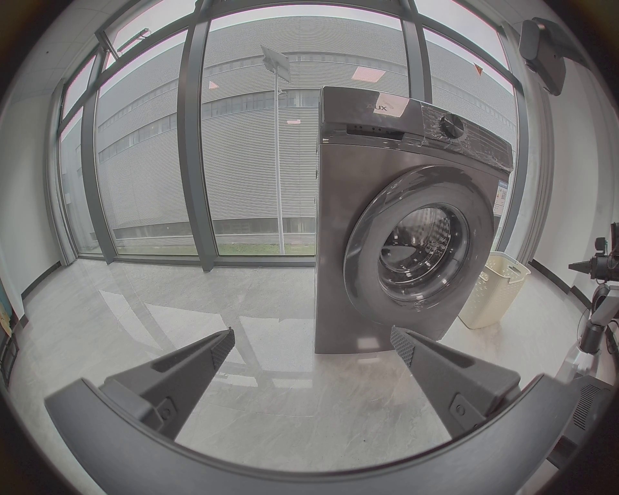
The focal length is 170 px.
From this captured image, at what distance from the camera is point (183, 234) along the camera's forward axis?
1.18 metres

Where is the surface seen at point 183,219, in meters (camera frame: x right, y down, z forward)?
(-0.976, -0.214, 1.117)

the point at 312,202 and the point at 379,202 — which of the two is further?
the point at 312,202

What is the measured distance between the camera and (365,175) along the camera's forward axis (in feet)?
1.04

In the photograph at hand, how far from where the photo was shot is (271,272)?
1.17 meters

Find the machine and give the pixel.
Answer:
[418,252]

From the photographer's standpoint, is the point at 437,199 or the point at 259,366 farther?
the point at 259,366

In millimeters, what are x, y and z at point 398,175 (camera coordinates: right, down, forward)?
(190, -152, 313)

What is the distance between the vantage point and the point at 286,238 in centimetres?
121.3

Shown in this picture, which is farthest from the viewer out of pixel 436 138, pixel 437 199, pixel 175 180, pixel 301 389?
pixel 175 180

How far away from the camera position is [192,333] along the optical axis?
65.1 centimetres

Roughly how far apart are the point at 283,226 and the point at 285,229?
34 millimetres

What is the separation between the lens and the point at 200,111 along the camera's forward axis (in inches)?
31.37

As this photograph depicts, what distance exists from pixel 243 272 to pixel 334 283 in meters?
0.91

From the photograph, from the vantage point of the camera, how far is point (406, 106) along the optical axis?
0.809 feet

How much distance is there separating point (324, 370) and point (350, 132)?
0.74 m

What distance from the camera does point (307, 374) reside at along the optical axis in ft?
1.74

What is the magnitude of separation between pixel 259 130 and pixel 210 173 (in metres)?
0.44

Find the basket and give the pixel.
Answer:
(494, 291)
